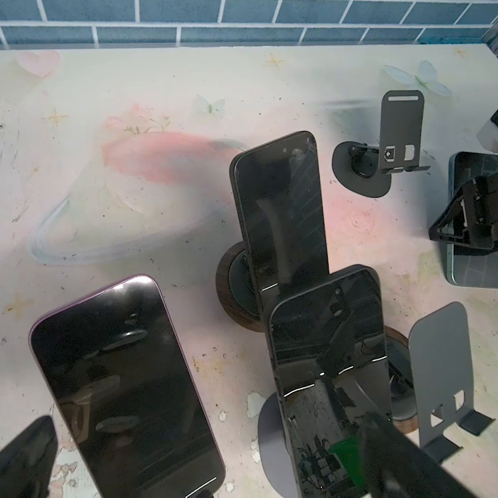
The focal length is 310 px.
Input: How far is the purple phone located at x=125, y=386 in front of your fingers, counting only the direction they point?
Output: Around 0.062 m
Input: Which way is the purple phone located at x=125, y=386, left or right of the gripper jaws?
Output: Left
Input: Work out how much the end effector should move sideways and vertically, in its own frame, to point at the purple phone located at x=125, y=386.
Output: Left: 0.044 m, down: 0.054 m
